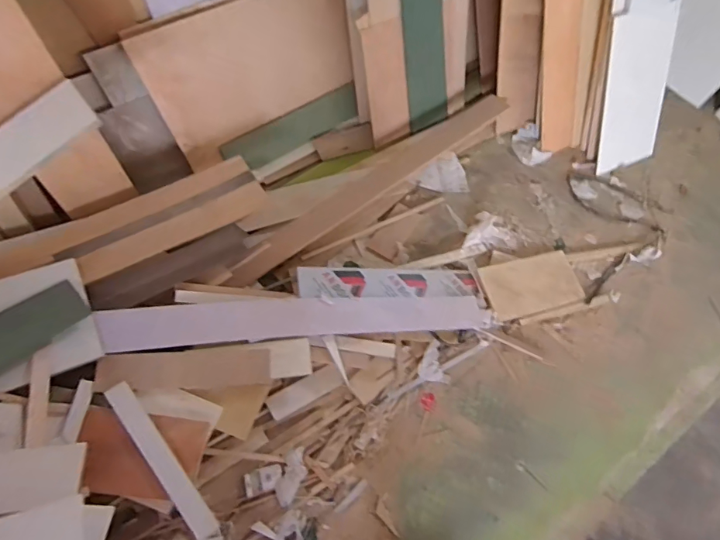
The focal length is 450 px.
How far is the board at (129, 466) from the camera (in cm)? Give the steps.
Edge pixels: (78, 439), (202, 457)
True size: about 32.0 cm
Size in the image = sqrt((202 - 78)^2 + (457 - 439)^2) = 125 px
Distance = focal length * true size / size in the image = 450 * 32.0 / 125 = 115.2 cm
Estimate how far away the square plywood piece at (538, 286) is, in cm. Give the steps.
Edge pixels: (486, 297), (575, 273)
True size: about 35.4 cm
Size in the image = sqrt((575 - 486)^2 + (297 - 273)^2) = 92 px
Distance = focal length * true size / size in the image = 450 * 35.4 / 92 = 173.2 cm
